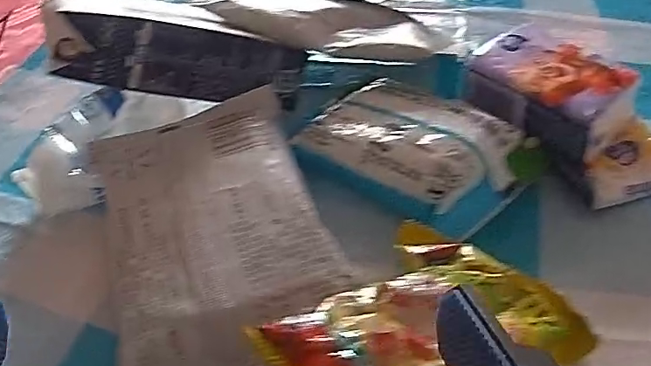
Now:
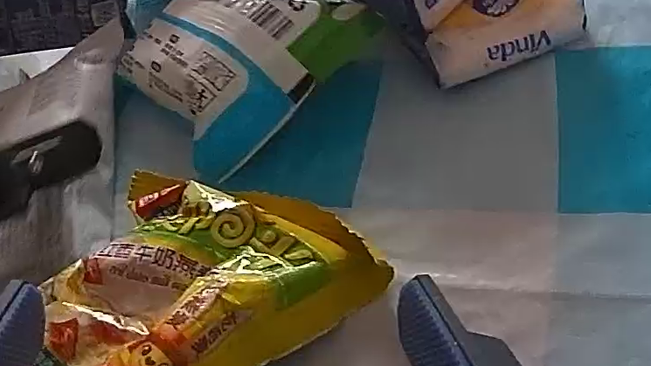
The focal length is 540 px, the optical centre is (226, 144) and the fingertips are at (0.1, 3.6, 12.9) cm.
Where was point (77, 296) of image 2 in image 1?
[384, 314]
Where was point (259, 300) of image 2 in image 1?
[540, 340]
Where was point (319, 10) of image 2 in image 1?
[520, 134]
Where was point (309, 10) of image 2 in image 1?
[516, 133]
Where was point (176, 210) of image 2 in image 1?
[449, 263]
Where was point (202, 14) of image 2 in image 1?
[422, 112]
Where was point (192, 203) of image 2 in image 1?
[470, 265]
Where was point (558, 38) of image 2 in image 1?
out of view
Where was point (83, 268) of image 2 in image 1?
[386, 292]
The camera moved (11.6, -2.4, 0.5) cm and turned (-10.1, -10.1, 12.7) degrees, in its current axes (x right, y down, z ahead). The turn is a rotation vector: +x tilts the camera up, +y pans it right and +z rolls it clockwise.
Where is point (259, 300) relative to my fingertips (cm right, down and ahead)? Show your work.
Same point in image 1: (540, 340)
Lens distortion: too large to triangulate
Estimated depth ≈ 11.5 cm
Right of the camera = (x − centre x) × depth ÷ focal length = (259 − 226) × 11.5 ÷ 540 = 0.7 cm
Down from the camera = (y − centre y) × depth ÷ focal length = (300 − 144) × 11.5 ÷ 540 = 3.3 cm
Offset = (right, down, depth) − fingertips = (0.7, 3.3, 11.5) − (0.1, 3.6, 12.9) = (0.6, -0.3, -1.4) cm
Between the fingers? yes
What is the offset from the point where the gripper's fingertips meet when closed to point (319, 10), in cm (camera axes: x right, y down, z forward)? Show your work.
Same point in image 1: (520, 134)
Lens distortion: too large to triangulate
Estimated depth ≈ 16.5 cm
Right of the camera ≈ 2.9 cm
Down from the camera ≈ -4.3 cm
Offset = (right, down, depth) − fingertips = (2.9, -4.3, 16.5) − (0.1, 3.6, 12.9) = (2.8, -7.9, 3.6) cm
Between the fingers? no
